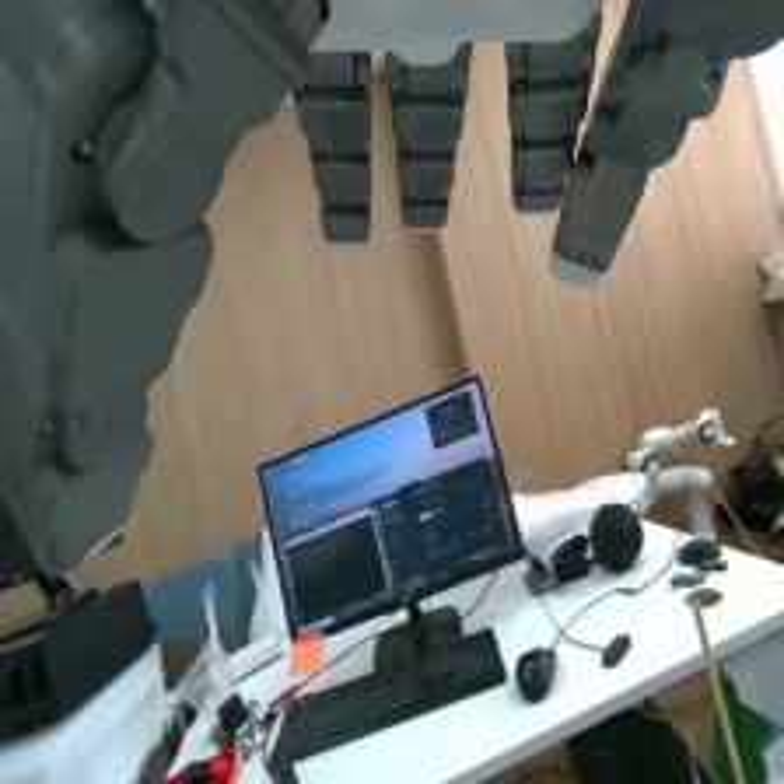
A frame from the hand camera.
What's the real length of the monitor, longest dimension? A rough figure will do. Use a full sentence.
The actual length of the monitor is close to 53 cm.
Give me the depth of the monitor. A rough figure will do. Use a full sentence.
The image puts the monitor at a depth of 108 cm.
